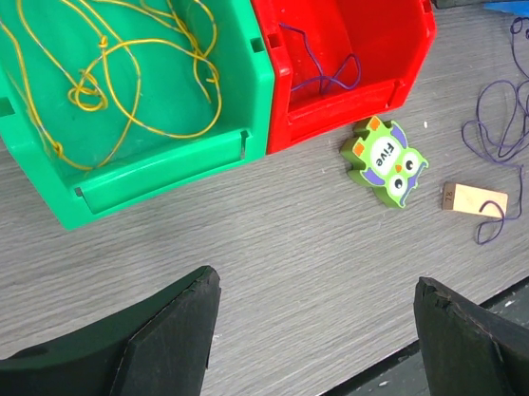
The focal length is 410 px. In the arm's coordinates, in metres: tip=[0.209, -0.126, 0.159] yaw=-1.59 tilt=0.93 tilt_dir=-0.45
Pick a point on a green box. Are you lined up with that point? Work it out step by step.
Green box: at (156, 163)
Spot straight below the gripper: (209, 245)
Offset right in the image ~ -0.039 m
Offset up in the image ~ 0.048 m
Image right, in the arm's axes = (cos(yaw), sin(yaw)) = (cos(-1.59), sin(-1.59)) = (-0.019, -1.000)
Image up, in the arm's axes = (-sin(yaw), cos(yaw)) = (1.000, -0.019)
Move = offset right * image right + offset up * image up = -0.039 * (-0.019, -1.000) + 0.048 * (1.000, -0.019) = (0.049, 0.038) m
Target = tip + move = (0.209, -0.126) + (0.049, 0.038) = (0.258, -0.088) m
Distance to move = sqrt(0.049**2 + 0.038**2) = 0.062 m
Lined up (within 0.02 m)? 0.062 >= 0.02, so no
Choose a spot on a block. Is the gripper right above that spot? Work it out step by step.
Block: at (463, 198)
Spot straight below the gripper: (209, 245)
Offset right in the image ~ 0.230 m
Offset up in the image ~ 0.033 m
Image right, in the arm's axes = (cos(yaw), sin(yaw)) = (cos(-1.59), sin(-1.59)) = (-0.019, -1.000)
Image up, in the arm's axes = (-sin(yaw), cos(yaw)) = (1.000, -0.019)
Move = offset right * image right + offset up * image up = 0.230 * (-0.019, -1.000) + 0.033 * (1.000, -0.019) = (0.029, -0.231) m
Target = tip + move = (0.209, -0.126) + (0.029, -0.231) = (0.238, -0.357) m
Distance to move = sqrt(0.029**2 + (-0.231)**2) = 0.233 m
Lined up (within 0.02 m)? 0.233 >= 0.02, so no
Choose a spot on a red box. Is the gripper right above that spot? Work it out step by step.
Red box: at (380, 28)
Spot straight below the gripper: (209, 245)
Offset right in the image ~ 0.112 m
Offset up in the image ~ 0.153 m
Image right, in the arm's axes = (cos(yaw), sin(yaw)) = (cos(-1.59), sin(-1.59)) = (-0.019, -1.000)
Image up, in the arm's axes = (-sin(yaw), cos(yaw)) = (1.000, -0.019)
Move = offset right * image right + offset up * image up = 0.112 * (-0.019, -1.000) + 0.153 * (1.000, -0.019) = (0.151, -0.115) m
Target = tip + move = (0.209, -0.126) + (0.151, -0.115) = (0.360, -0.241) m
Distance to move = sqrt(0.151**2 + (-0.115)**2) = 0.190 m
Lined up (within 0.02 m)? 0.190 >= 0.02, so no
